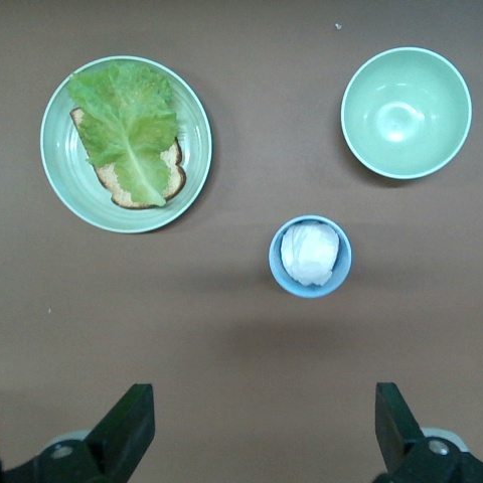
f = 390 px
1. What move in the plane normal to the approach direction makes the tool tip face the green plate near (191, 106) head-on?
10.4 cm left and 19.8 cm up.
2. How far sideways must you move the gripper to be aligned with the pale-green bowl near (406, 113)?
Around 14.2 cm right.
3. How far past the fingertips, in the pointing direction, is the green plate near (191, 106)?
Close to 30.5 cm.
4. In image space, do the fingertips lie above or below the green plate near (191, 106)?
The fingertips appear below the green plate near (191, 106) in the picture.
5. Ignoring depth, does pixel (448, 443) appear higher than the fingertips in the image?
No.
